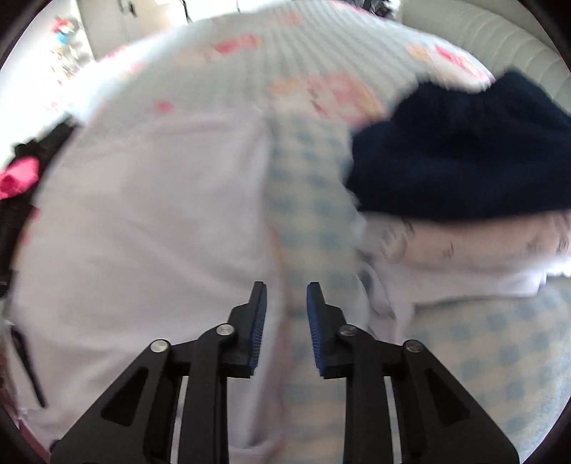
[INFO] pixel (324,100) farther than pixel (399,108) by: 129 mm
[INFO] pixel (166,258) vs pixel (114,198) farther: pixel (114,198)
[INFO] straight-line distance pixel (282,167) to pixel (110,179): 212 mm
